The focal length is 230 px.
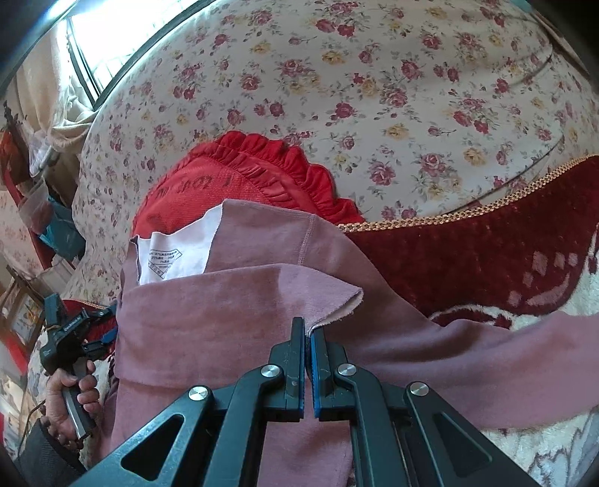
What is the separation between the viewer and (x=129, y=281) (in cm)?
25.9

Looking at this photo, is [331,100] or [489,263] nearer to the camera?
[489,263]

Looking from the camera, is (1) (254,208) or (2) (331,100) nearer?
(1) (254,208)

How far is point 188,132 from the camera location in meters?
0.303

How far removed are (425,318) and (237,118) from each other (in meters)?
0.349

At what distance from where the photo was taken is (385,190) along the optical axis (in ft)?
0.787

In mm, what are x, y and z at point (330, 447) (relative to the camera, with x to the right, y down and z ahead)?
(23, 142, 138)

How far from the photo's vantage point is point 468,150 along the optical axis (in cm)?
19.3

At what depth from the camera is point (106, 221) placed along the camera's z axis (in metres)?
0.469

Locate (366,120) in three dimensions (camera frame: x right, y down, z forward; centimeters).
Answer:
(8.2, -18.2, 24.1)

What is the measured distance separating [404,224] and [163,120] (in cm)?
41.8

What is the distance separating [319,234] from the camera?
0.627 feet

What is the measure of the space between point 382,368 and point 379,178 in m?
0.197

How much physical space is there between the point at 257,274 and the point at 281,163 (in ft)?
0.516

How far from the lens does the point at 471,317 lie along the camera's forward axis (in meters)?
0.176

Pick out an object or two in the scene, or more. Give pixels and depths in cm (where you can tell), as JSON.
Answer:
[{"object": "dusty-pink small garment", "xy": [225, 300]}, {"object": "white inner label", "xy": [179, 247], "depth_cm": 22.6}, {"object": "window", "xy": [94, 29]}, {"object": "sleeve", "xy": [505, 359]}, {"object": "red frilled cushion", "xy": [243, 169], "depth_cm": 22.8}]

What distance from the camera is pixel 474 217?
7.83 inches

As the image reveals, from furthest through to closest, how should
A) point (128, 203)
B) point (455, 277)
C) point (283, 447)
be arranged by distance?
point (128, 203) → point (455, 277) → point (283, 447)
